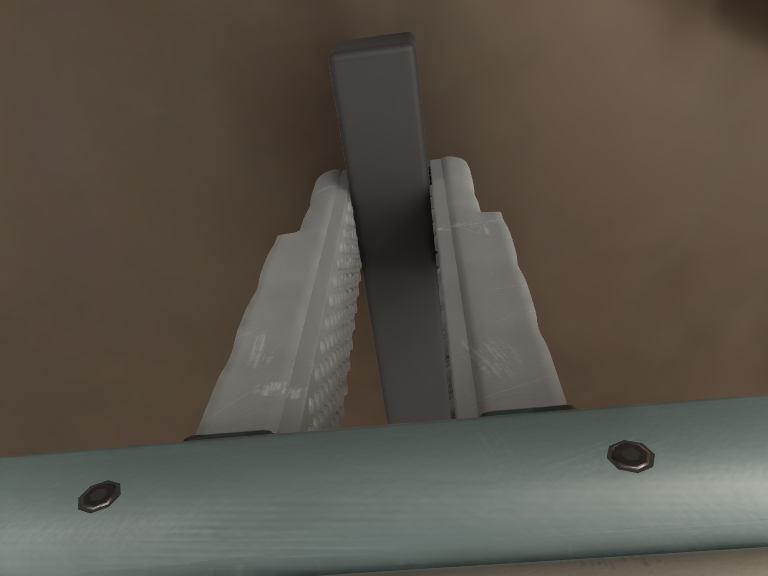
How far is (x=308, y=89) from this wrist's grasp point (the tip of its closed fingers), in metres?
0.045

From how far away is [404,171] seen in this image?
17.9cm

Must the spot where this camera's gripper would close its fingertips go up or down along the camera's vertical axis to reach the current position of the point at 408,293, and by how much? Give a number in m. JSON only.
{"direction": "down", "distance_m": 0.028}

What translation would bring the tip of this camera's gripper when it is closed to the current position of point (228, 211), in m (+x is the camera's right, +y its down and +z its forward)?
(-0.057, 0.000, 0.026)

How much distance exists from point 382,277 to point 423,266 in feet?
0.040

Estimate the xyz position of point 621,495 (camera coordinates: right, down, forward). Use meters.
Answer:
(0.023, 0.021, 0.067)

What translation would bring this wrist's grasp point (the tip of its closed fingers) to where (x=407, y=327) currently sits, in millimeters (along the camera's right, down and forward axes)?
(3, 39, -5)

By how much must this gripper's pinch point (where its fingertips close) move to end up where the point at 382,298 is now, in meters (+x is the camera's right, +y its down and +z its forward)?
(-0.004, 0.030, -0.009)

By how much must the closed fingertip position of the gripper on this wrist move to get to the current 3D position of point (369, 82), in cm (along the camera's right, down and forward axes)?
(-0.7, -2.5, -3.9)

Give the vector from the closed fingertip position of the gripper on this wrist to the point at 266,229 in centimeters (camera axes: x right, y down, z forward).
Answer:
(-4.5, 0.6, 2.9)

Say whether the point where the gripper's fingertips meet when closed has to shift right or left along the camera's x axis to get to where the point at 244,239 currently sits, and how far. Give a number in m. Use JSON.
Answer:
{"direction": "left", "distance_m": 0.053}

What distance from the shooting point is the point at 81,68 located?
21.0 centimetres

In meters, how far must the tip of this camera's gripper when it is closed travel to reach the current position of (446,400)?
0.065

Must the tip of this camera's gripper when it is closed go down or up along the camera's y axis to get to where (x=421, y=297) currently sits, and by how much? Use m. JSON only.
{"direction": "down", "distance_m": 0.029}

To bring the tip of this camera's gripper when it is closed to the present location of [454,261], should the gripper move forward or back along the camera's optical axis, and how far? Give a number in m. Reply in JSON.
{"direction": "back", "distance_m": 0.067}

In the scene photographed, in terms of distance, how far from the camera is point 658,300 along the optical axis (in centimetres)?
24.6

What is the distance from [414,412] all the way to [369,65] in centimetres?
10.8

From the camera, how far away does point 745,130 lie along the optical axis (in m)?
0.215

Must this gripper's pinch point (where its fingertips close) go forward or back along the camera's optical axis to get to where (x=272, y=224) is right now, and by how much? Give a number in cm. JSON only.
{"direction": "forward", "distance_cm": 2.8}
